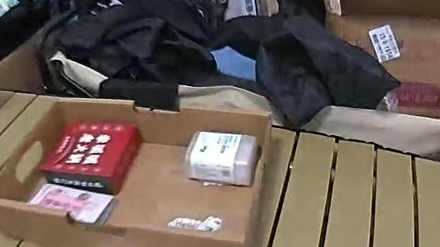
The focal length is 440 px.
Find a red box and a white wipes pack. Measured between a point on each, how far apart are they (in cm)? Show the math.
Red box: pixel (90, 145), depth ≈ 58.4 cm
White wipes pack: pixel (223, 158), depth ≈ 52.7 cm
Gap in the image plane ≈ 17.5 cm
Depth gap = 58.4 - 52.7 = 5.7 cm
Distance = sqrt(gap in the image plane^2 + depth gap^2) = sqrt(17.5^2 + 5.7^2) = 18.4 cm
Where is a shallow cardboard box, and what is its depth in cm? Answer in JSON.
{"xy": [192, 243], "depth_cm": 42.3}
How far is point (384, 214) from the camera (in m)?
0.502
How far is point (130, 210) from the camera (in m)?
0.537
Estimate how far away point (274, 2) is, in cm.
99.6
